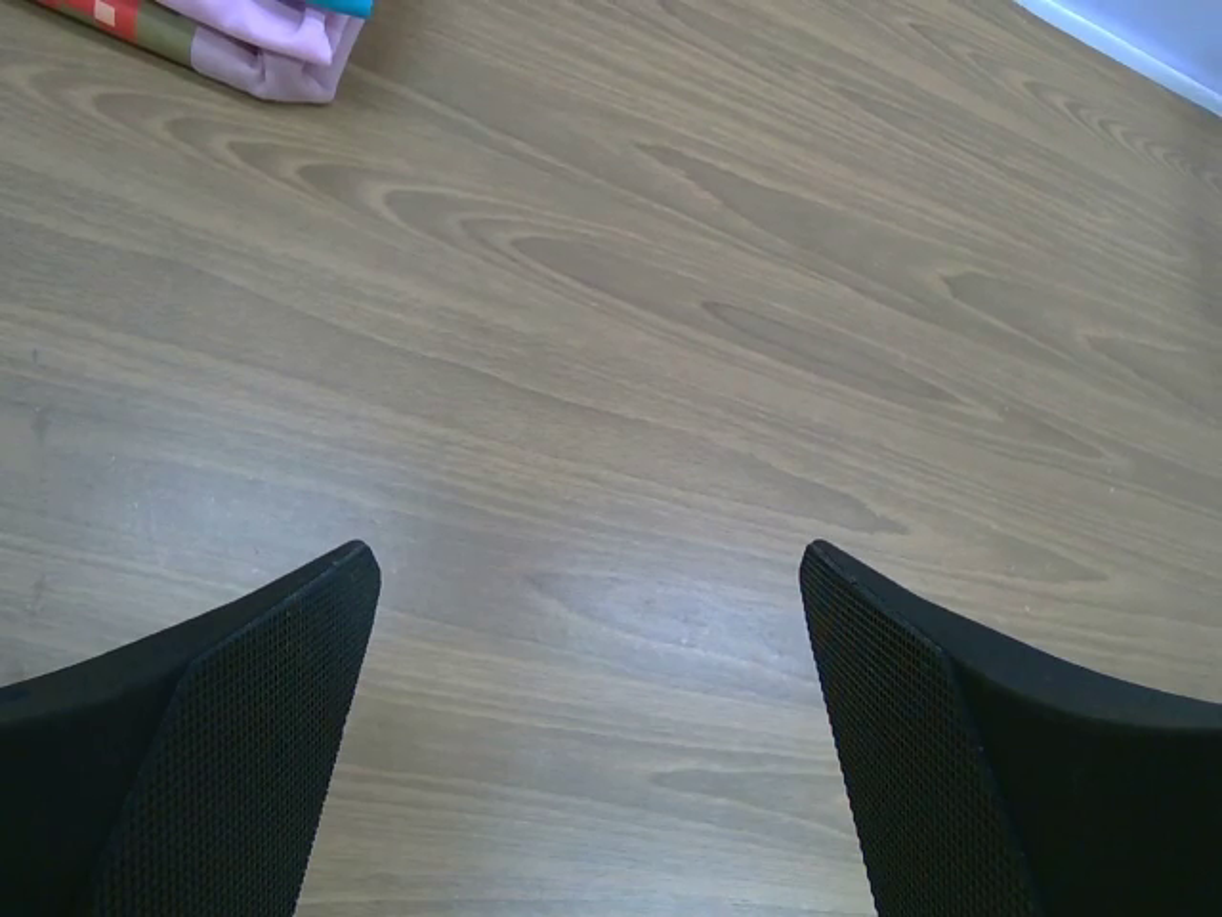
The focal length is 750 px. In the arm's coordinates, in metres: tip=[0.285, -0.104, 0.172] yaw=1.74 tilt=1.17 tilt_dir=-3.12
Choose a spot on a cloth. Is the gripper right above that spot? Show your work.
Cloth: at (273, 77)
Where the gripper would land: (462, 616)
Offset right in the picture ≈ -0.090 m
Offset up in the picture ≈ 0.207 m
Picture right, in the arm's axes = (cos(yaw), sin(yaw)) = (cos(1.74), sin(1.74)) = (-0.168, 0.986)
Picture up, in the arm's axes = (-sin(yaw), cos(yaw)) = (-0.986, -0.168)
Move = offset right × picture right + offset up × picture up = -0.090 × (-0.168, 0.986) + 0.207 × (-0.986, -0.168) = (-0.189, -0.124) m
New position = tip + move = (0.285, -0.104) + (-0.189, -0.124) = (0.096, -0.228) m
Distance to move = √((-0.189)² + (-0.124)²) = 0.226 m
Lined up (within 0.02 m)? 0.226 ≥ 0.02, so no
